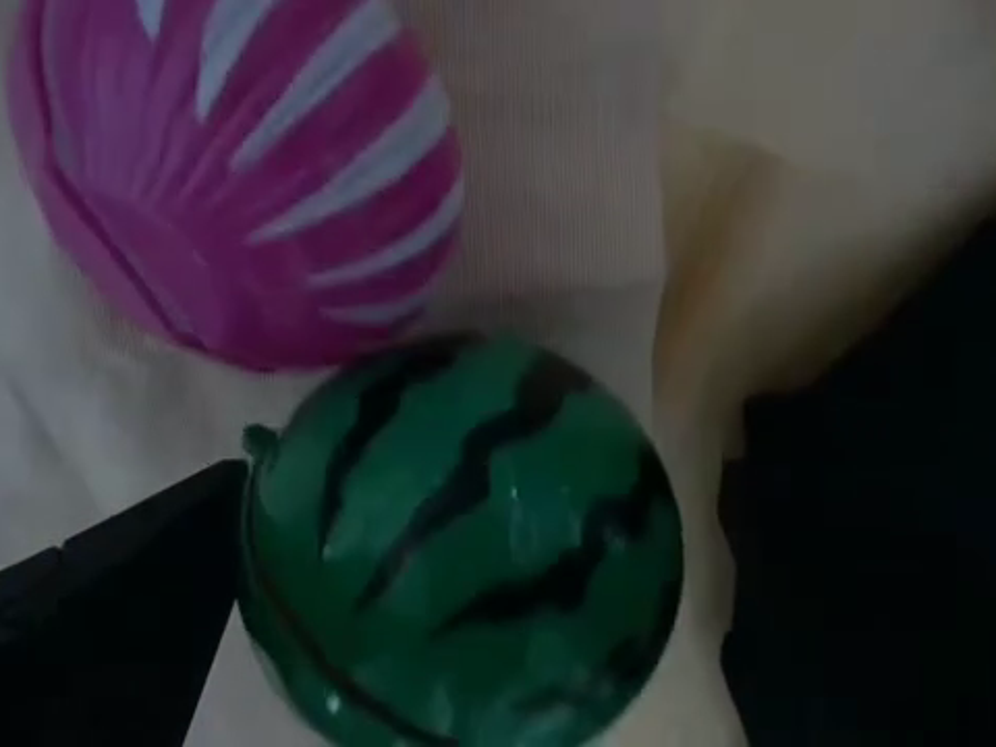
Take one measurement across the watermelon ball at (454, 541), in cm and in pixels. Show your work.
True span ~ 5.9 cm
Edges: (243, 541), (681, 541)
Span in the image = 681 - 243 = 438 px
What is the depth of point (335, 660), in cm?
8.4
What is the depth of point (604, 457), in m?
0.086
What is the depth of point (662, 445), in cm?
13.2
